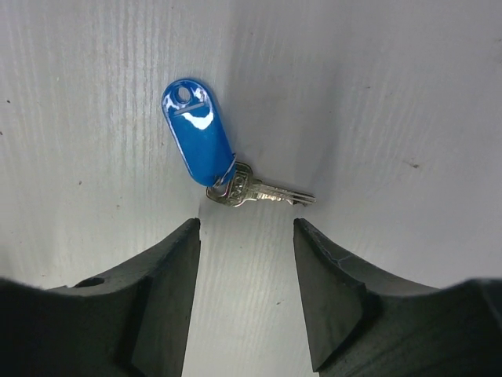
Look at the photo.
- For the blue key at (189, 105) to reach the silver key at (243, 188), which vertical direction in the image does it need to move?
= down
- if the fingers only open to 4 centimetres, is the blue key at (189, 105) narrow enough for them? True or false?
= True.
